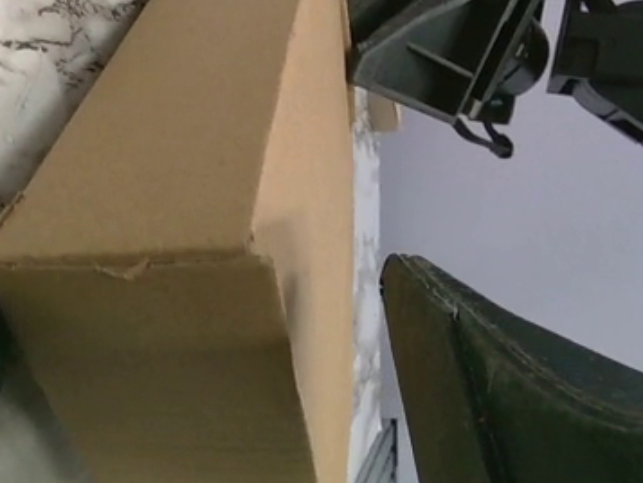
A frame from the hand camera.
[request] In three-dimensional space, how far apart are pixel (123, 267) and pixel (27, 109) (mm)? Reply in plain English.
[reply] Somewhere around 68 mm.
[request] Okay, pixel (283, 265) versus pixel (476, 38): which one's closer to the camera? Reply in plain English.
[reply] Going with pixel (283, 265).
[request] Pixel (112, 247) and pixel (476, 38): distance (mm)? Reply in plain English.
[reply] Roughly 239 mm.
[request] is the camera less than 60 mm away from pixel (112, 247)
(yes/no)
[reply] No
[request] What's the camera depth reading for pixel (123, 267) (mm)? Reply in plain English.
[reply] I'd estimate 116 mm.
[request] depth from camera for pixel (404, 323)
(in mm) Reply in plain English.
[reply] Roughly 141 mm from the viewpoint.
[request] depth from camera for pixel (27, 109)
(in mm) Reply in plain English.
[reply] It's 160 mm away.
